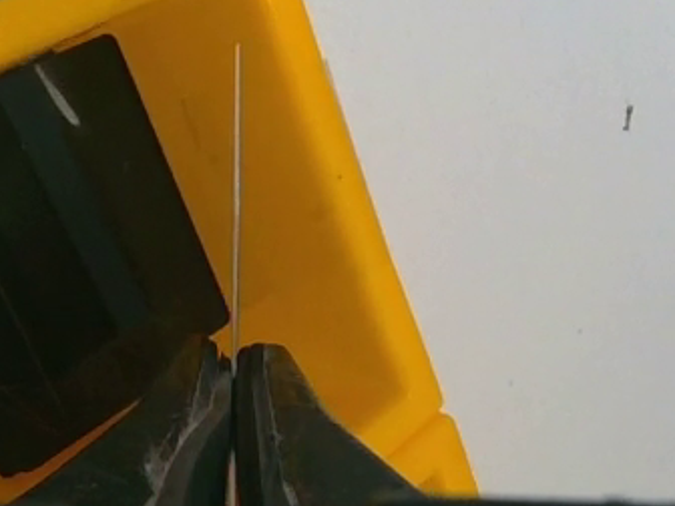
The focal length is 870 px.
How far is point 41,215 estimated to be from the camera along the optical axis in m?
0.207

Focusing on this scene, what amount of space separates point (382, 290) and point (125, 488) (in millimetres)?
119

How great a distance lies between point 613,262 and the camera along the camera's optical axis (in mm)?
385

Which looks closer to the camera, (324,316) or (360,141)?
(324,316)

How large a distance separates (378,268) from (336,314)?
0.67 inches

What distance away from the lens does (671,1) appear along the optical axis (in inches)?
15.74

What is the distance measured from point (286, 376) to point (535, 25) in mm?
261

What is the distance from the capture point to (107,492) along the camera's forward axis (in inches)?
2.98

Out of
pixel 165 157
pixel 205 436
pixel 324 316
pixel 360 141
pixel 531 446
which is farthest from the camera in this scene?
pixel 531 446

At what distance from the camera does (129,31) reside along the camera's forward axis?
0.205 m

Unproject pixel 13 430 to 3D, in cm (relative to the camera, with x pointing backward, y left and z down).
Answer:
(-20.8, 8.0, 4.4)

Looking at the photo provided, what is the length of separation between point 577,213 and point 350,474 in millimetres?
300

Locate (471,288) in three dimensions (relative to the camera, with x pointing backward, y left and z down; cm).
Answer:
(-32.8, -4.8, 1.3)

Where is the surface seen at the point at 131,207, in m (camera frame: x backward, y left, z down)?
(-0.221, 0.054, -0.012)

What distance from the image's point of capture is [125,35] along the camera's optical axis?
20.8 cm

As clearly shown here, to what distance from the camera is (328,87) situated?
0.583 feet

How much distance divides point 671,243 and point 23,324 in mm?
309

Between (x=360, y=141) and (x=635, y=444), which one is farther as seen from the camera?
(x=635, y=444)

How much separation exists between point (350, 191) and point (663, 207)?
0.867 ft

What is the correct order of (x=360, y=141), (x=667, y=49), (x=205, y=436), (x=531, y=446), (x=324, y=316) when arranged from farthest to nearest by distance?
(x=667, y=49) → (x=531, y=446) → (x=360, y=141) → (x=324, y=316) → (x=205, y=436)

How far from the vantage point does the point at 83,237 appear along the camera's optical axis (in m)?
0.214

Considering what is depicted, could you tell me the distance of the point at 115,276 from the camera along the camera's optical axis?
0.220 m
